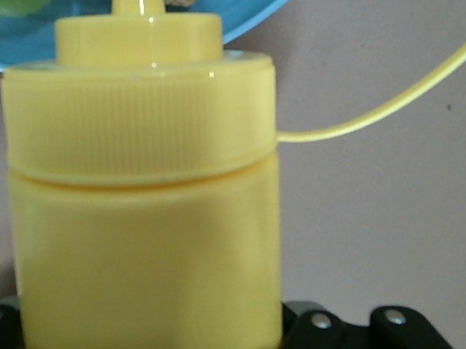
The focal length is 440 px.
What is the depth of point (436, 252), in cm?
26.4
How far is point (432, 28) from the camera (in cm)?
18.6
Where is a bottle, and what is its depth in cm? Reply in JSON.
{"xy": [142, 213], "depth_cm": 6.8}
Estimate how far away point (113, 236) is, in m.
0.069
